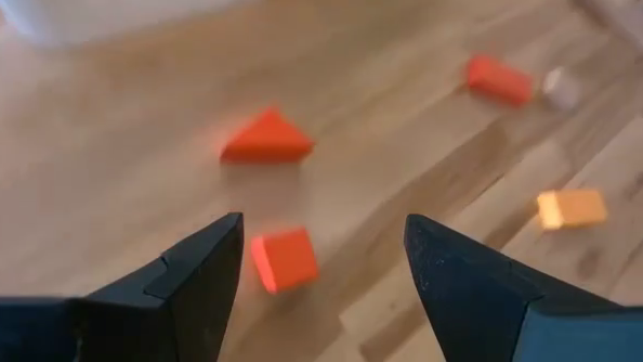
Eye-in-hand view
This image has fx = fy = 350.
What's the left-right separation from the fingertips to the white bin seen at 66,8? left by 13.4 cm
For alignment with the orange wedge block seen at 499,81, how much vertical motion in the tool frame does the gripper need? up by 2.3 cm
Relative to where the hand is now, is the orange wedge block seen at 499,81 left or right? right
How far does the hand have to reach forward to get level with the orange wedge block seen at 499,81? 22.5 cm
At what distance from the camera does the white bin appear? 18.5 cm
